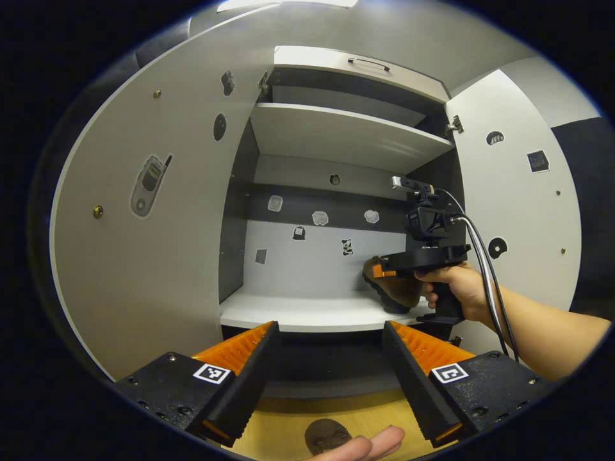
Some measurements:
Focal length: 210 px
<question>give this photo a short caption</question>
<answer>handling shoes at an open white cabinet</answer>
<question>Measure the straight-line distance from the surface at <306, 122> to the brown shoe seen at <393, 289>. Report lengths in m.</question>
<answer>0.417 m</answer>
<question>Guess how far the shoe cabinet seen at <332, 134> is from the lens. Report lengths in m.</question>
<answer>0.430 m</answer>
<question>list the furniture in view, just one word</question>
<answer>cabinet</answer>
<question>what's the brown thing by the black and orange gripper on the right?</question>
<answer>a brown shoe</answer>
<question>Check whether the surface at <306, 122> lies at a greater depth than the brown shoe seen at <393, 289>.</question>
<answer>yes</answer>
